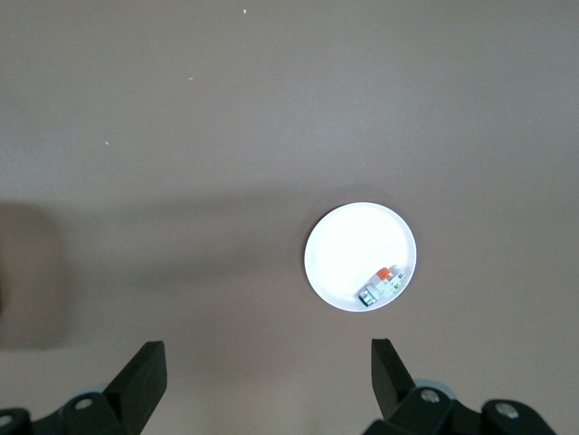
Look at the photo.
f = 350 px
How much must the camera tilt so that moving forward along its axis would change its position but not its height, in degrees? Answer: 81
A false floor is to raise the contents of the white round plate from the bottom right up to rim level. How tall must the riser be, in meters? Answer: 0.01
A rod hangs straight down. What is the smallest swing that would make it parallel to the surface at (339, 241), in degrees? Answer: 88
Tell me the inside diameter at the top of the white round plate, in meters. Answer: 0.17
